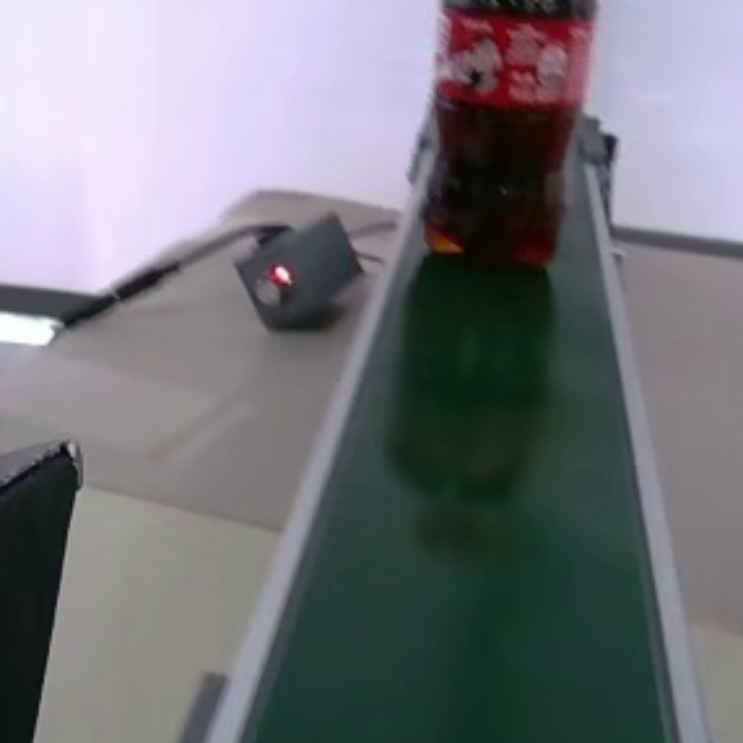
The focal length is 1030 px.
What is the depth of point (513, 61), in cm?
37.6
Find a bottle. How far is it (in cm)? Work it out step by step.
Position in the image: (510, 63)
Edges: (437, 42), (587, 59)
Size in pixels = √((587 − 437)² + (59 − 42)²) = 151 px
Real size ≈ 5.6 cm
Depth = focal length × real size / size in pixels = 1030 × 5.6 / 151 = 38.2 cm
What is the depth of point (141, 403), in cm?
48.7
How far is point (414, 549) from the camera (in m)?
0.246
